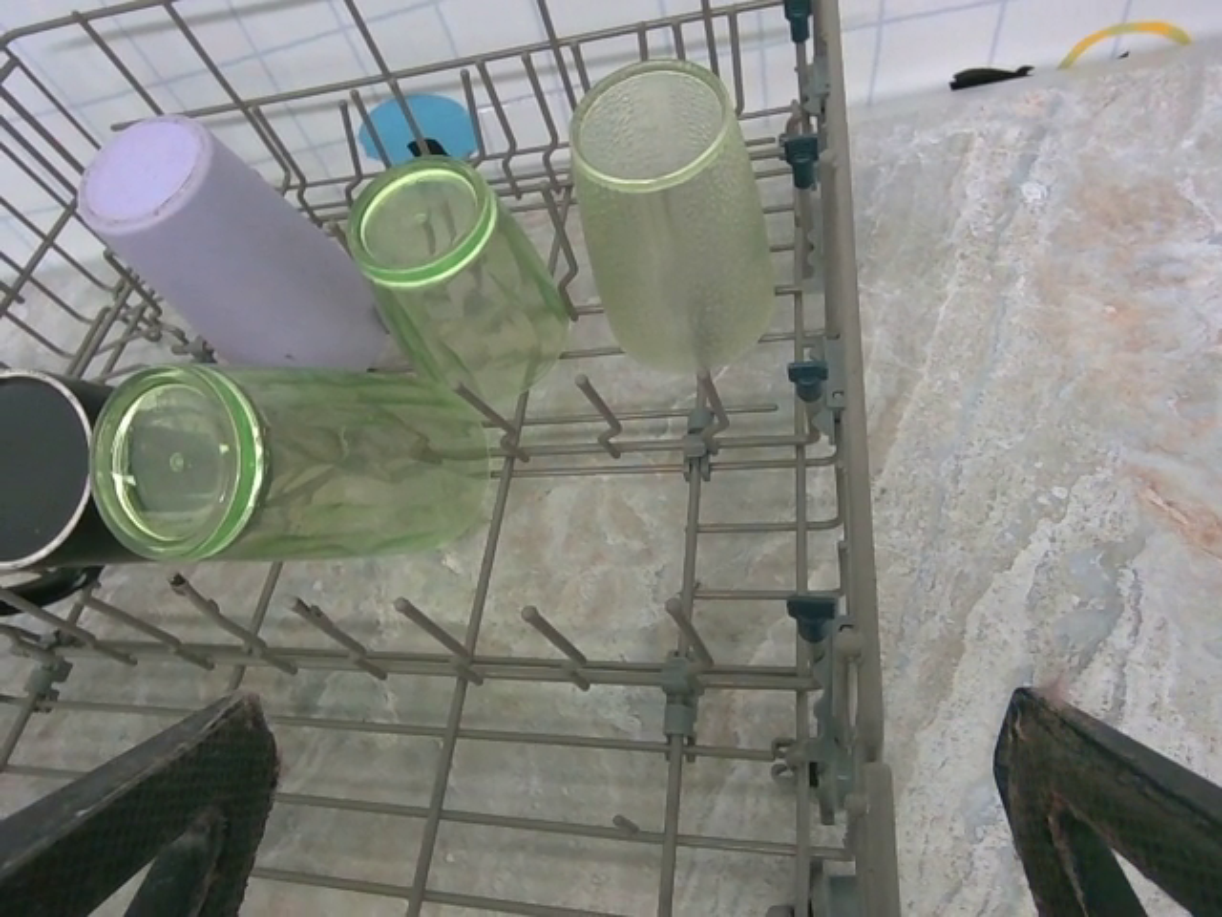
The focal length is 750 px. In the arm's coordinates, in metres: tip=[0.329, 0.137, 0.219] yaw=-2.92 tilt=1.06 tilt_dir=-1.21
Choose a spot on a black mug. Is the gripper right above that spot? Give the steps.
Black mug: at (35, 469)
Going straight down, the gripper lands at: (778, 876)
Offset right in the picture ≈ -0.263 m
Offset up in the picture ≈ 0.134 m
Picture right, in the arm's axes = (cos(yaw), sin(yaw)) = (cos(-2.92), sin(-2.92)) = (-0.976, -0.220)
Picture up, in the arm's axes = (-sin(yaw), cos(yaw)) = (0.220, -0.976)
Move = offset right × picture right + offset up × picture up = -0.263 × (-0.976, -0.220) + 0.134 × (0.220, -0.976) = (0.286, -0.073) m
Goal = tip + move = (0.329, 0.137) + (0.286, -0.073) = (0.615, 0.064) m
Distance to move = √(0.286² + (-0.073)²) = 0.295 m
Lined up (within 0.02 m)? 0.295 ≥ 0.02, so no
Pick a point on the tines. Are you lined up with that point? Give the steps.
Tines: at (344, 637)
Going straight down, the gripper lands at: (778, 876)
Offset right in the picture ≈ -0.190 m
Offset up in the picture ≈ 0.101 m
Picture right, in the arm's axes = (cos(yaw), sin(yaw)) = (cos(-2.92), sin(-2.92)) = (-0.976, -0.220)
Picture up, in the arm's axes = (-sin(yaw), cos(yaw)) = (0.220, -0.976)
Move = offset right × picture right + offset up × picture up = -0.190 × (-0.976, -0.220) + 0.101 × (0.220, -0.976) = (0.208, -0.057) m
Goal = tip + move = (0.329, 0.137) + (0.208, -0.057) = (0.537, 0.080) m
Distance to move = √(0.208² + (-0.057)²) = 0.216 m
Lined up (within 0.02 m)? 0.216 ≥ 0.02, so no
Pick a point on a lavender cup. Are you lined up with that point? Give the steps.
Lavender cup: at (220, 249)
Going straight down, the gripper lands at: (778, 876)
Offset right in the picture ≈ -0.191 m
Offset up in the picture ≈ 0.219 m
Picture right, in the arm's axes = (cos(yaw), sin(yaw)) = (cos(-2.92), sin(-2.92)) = (-0.976, -0.220)
Picture up, in the arm's axes = (-sin(yaw), cos(yaw)) = (0.220, -0.976)
Move = offset right × picture right + offset up × picture up = -0.191 × (-0.976, -0.220) + 0.219 × (0.220, -0.976) = (0.235, -0.172) m
Goal = tip + move = (0.329, 0.137) + (0.235, -0.172) = (0.564, -0.035) m
Distance to move = √(0.235² + (-0.172)²) = 0.291 m
Lined up (within 0.02 m)? 0.291 ≥ 0.02, so no
